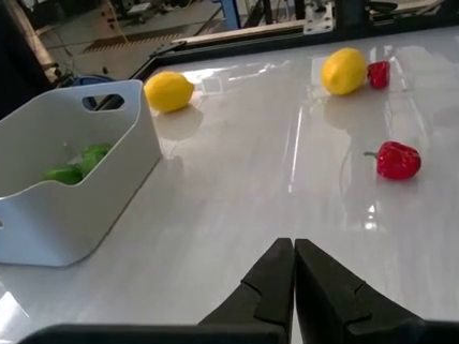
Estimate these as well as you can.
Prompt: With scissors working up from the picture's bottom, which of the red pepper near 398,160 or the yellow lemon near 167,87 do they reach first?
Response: the red pepper

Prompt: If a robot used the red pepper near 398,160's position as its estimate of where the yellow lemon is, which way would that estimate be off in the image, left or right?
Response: right

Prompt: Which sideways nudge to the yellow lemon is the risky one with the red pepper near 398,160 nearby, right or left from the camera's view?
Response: right

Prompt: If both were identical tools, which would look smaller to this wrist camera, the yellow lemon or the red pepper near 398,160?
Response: the yellow lemon

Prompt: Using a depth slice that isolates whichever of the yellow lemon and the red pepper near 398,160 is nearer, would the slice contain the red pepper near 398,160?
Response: yes

